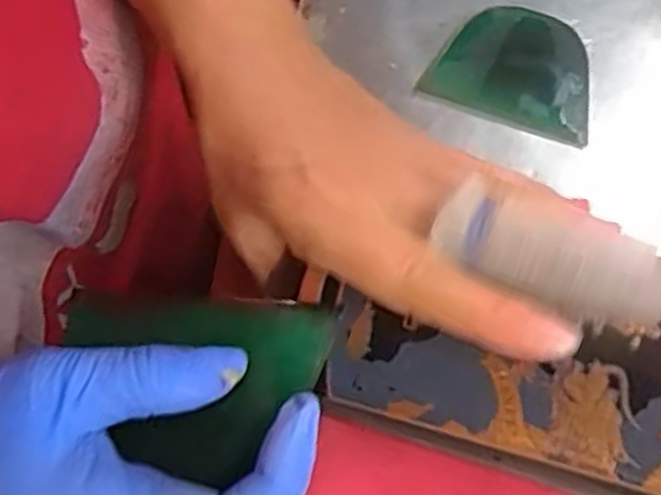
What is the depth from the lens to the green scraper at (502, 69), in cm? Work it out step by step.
Edge pixels: (417, 83), (588, 140)
Actual size parallel to the image plane ~ 8.8 cm
Apparent size = sqrt((588 - 417)**2 + (140 - 83)**2) = 180 px
Focal length ~ 800 px
Depth = focal length * actual size / apparent size = 800 * 8.8 / 180 = 39.1 cm
